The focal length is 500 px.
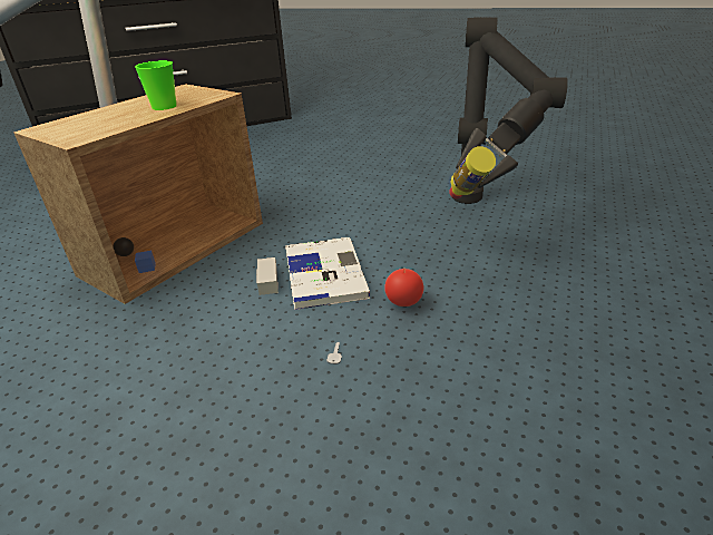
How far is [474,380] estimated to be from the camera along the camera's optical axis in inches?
30.92

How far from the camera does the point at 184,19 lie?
1.659 m

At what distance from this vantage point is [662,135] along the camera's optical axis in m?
1.654

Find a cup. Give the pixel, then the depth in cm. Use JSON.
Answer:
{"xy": [158, 84], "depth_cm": 96.3}

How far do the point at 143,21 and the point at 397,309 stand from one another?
1.347 metres

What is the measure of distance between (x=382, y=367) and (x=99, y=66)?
3.287ft

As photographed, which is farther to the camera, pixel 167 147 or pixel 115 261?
pixel 167 147

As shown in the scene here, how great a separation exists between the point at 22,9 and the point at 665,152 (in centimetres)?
178.7

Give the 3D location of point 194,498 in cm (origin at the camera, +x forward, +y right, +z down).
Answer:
(63.8, -20.8, 29.7)

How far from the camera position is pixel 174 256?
1.107m

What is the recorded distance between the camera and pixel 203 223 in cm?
123.4

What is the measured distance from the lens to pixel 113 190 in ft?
3.610

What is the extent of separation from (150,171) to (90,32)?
0.348 m

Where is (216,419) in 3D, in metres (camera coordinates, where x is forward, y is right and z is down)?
(0.743, -0.209, 0.227)

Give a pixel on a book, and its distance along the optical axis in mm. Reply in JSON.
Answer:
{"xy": [325, 273], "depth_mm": 1022}

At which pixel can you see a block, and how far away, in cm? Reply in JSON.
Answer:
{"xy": [145, 261], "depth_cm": 104.7}

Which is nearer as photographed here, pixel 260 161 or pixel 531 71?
pixel 531 71

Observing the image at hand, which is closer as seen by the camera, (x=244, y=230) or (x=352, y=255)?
(x=352, y=255)

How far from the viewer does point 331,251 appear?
1094 millimetres

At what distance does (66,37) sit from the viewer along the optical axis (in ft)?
5.101
